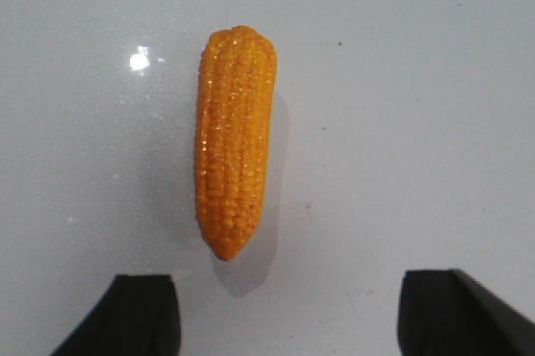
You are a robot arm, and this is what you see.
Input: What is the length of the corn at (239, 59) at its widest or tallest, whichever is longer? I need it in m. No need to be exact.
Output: 0.14
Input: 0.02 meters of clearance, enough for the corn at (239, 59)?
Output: No.
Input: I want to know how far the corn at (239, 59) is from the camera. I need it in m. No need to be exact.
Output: 0.29
